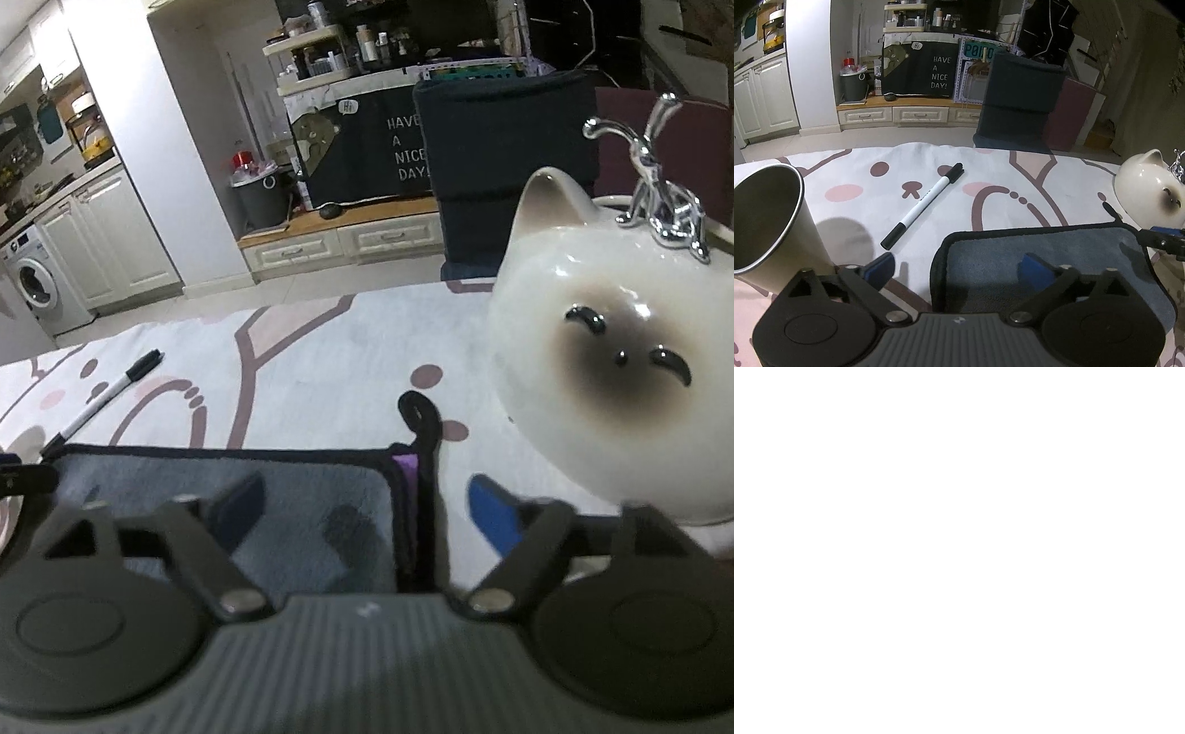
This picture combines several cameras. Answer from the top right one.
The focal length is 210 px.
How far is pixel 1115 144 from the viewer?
2137 mm

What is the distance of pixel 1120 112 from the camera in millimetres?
1998

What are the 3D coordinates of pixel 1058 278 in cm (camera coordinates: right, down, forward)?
(4.6, 3.3, 8.5)

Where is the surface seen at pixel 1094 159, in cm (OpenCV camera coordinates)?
(148.7, -52.2, 193.2)

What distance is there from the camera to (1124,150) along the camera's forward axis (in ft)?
6.774

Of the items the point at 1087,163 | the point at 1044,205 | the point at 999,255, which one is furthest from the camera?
the point at 1087,163

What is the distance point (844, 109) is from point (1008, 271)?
186.4 cm

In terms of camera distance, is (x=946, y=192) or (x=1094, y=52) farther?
(x=1094, y=52)

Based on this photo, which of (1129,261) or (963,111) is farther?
(963,111)

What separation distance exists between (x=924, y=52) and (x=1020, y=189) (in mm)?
1622

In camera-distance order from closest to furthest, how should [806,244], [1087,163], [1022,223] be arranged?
[806,244], [1022,223], [1087,163]

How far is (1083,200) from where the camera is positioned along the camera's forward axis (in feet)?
0.919

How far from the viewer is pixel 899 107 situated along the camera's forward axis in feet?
5.130

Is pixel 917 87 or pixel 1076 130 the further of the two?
pixel 1076 130

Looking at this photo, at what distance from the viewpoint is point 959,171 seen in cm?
26.8

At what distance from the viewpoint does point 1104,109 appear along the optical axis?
7.086 feet

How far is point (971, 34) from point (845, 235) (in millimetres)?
1955

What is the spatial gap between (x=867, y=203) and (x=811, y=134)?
194.1 cm

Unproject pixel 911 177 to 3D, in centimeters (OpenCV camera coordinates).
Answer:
(-5.8, -3.5, 25.4)

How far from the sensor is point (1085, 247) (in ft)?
0.702

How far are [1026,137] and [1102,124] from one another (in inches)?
84.63

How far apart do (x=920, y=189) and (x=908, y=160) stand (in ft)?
0.182

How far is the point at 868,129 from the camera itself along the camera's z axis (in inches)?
64.41
